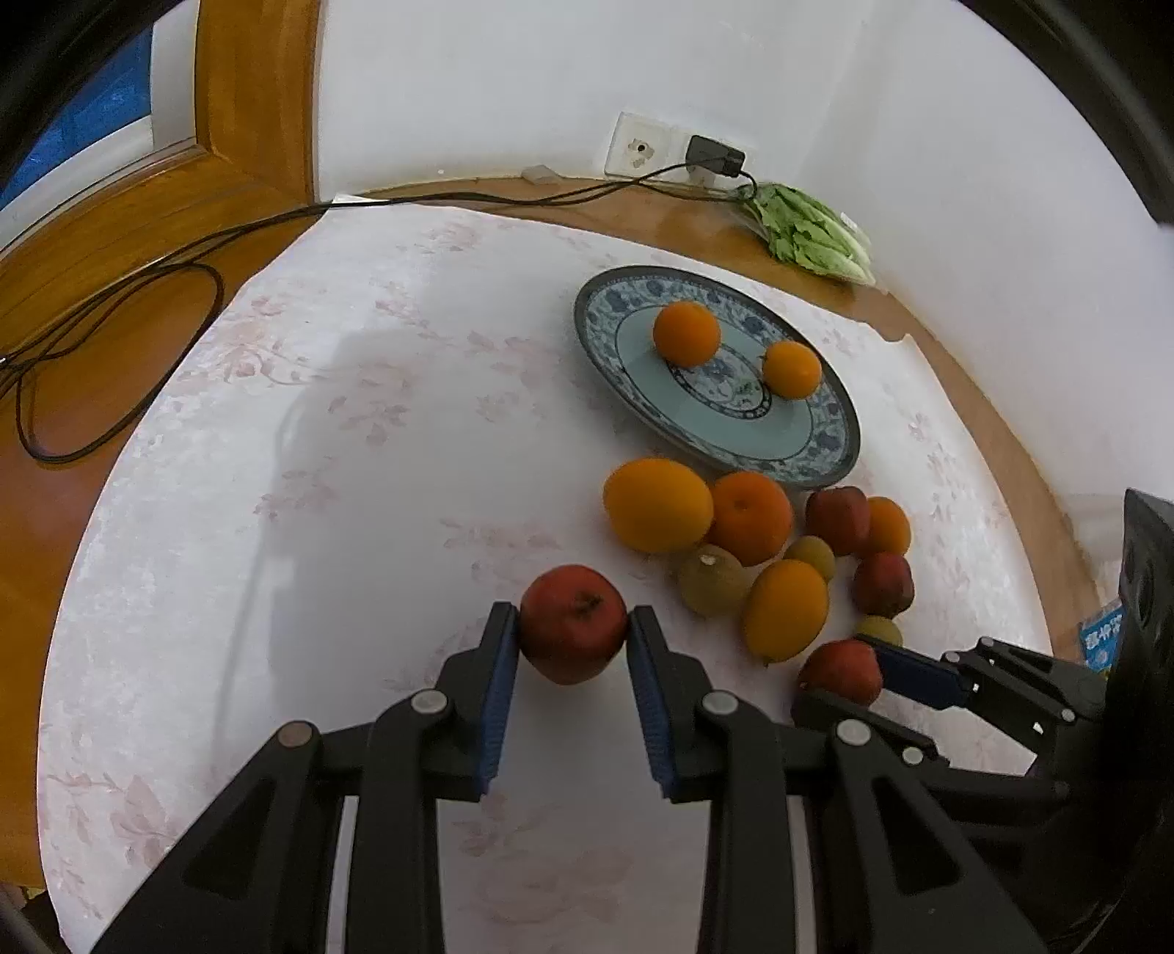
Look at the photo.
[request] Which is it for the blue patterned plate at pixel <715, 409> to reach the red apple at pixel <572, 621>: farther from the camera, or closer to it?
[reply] closer
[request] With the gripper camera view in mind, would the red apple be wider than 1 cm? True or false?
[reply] true
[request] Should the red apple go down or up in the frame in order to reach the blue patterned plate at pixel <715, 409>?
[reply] up
